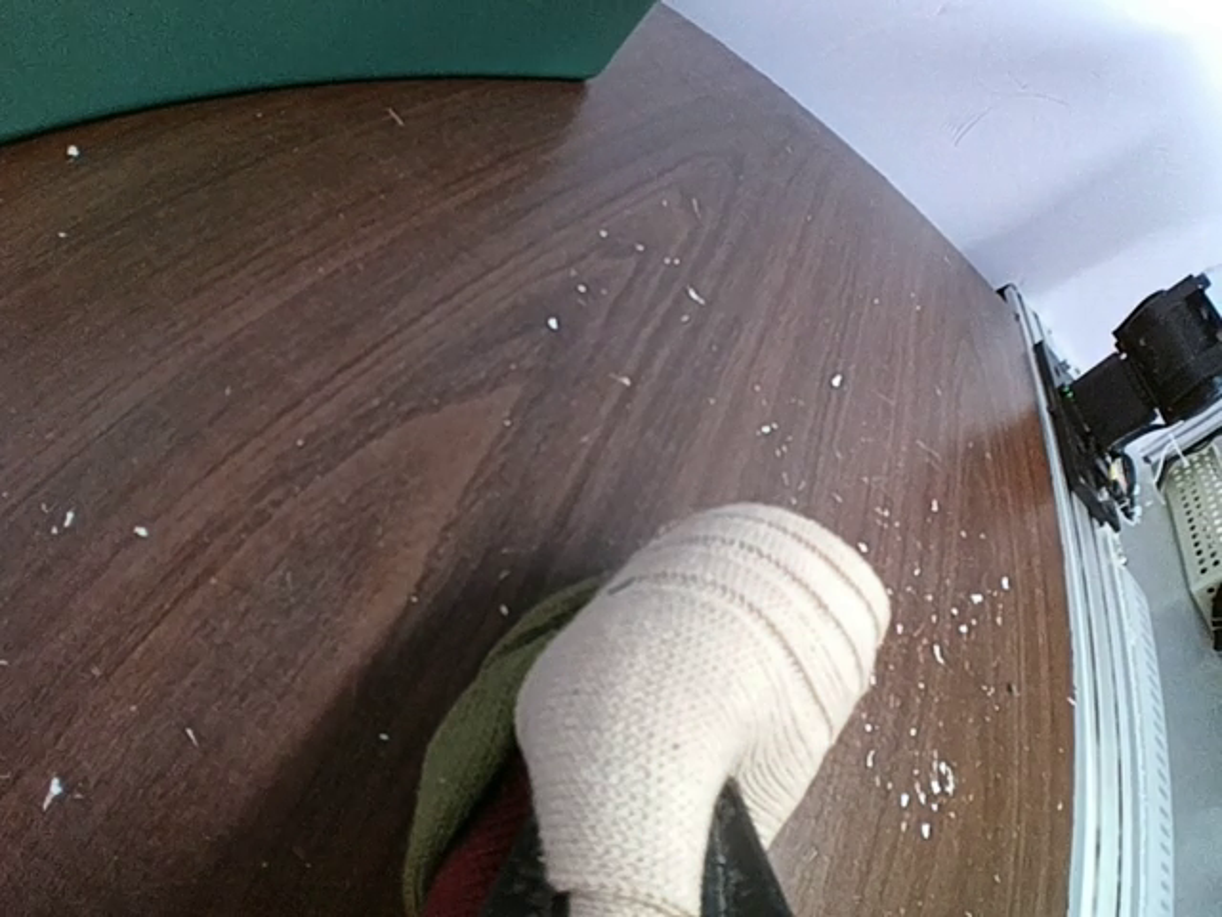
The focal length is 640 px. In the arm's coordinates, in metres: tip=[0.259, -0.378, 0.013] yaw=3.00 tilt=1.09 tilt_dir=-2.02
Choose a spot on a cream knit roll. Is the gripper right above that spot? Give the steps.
Cream knit roll: at (718, 663)
Going straight down, the gripper lands at: (592, 807)
Gap right in the image ≈ -0.004 m
Gap up in the image ≈ 0.017 m
Image right, in the arm's axes = (cos(yaw), sin(yaw)) = (cos(3.00), sin(3.00)) = (-0.990, 0.141)
Image up, in the arm's axes = (-sin(yaw), cos(yaw)) = (-0.141, -0.990)
Move = gap right * image right + gap up * image up = -0.004 * (-0.990, 0.141) + 0.017 * (-0.141, -0.990) = (0.002, -0.017) m
New position = tip + move = (0.259, -0.378) + (0.002, -0.017) = (0.261, -0.395) m
Length of the move = sqrt(0.002^2 + (-0.017)^2) = 0.017 m
Lined up (within 0.02 m)? 0.017 < 0.02, so yes
